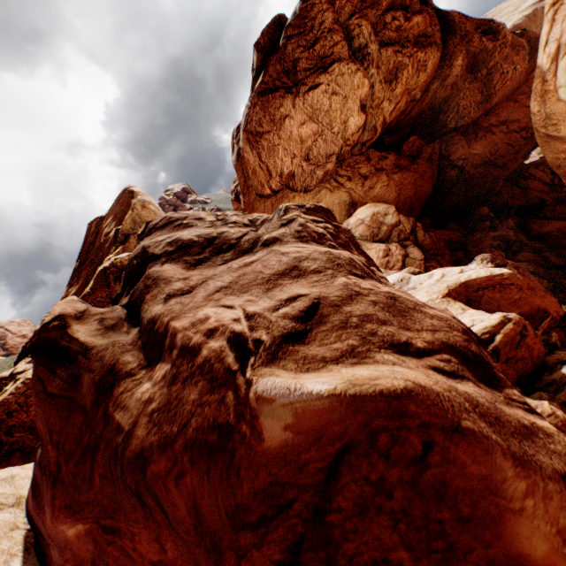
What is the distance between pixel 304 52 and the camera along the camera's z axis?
25141 mm

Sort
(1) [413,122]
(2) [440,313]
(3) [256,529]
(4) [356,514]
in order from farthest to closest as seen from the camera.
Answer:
(1) [413,122], (2) [440,313], (3) [256,529], (4) [356,514]

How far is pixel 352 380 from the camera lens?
4.98 metres

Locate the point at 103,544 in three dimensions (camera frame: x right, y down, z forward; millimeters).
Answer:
(-4847, 7038, 7621)

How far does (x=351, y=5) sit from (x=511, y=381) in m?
30.0

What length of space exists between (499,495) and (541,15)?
4286 cm

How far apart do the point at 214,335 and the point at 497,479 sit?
575 centimetres

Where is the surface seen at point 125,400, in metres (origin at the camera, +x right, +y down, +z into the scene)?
(-4.02, 2.98, 7.20)

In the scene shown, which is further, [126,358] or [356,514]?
[126,358]

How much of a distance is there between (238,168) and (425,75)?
21212 mm

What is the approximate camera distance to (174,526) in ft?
19.9

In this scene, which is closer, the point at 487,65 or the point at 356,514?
the point at 356,514

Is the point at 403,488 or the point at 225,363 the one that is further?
the point at 225,363

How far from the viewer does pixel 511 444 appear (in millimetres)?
4922

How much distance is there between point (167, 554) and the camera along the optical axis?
646cm

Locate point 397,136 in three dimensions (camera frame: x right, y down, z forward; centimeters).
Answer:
(1293, -1653, 3195)

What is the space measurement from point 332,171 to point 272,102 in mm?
9530

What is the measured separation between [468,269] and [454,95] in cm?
2451

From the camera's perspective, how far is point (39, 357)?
30.5 feet

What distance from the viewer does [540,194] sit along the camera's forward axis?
3850cm

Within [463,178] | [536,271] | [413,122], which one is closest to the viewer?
[536,271]

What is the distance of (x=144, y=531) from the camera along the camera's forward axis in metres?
6.70

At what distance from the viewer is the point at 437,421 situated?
183 inches
